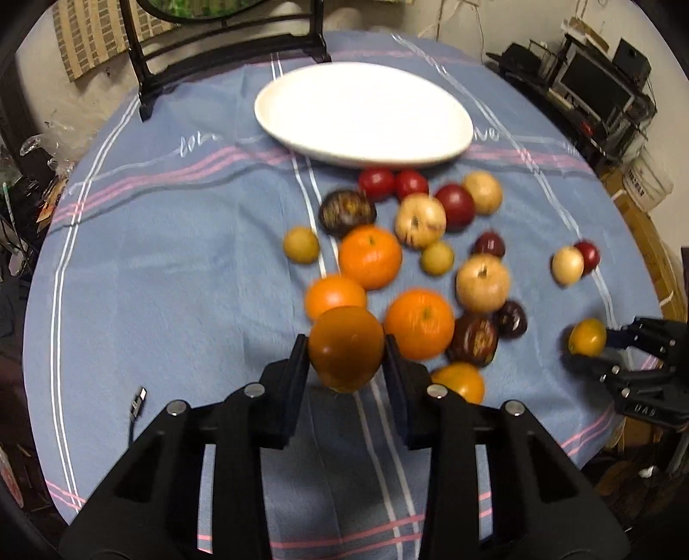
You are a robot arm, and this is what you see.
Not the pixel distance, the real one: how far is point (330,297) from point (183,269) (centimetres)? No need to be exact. 13
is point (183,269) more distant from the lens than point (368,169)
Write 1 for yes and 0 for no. 0
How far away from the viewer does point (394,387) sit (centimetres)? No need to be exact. 9
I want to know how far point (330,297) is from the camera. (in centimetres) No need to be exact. 15
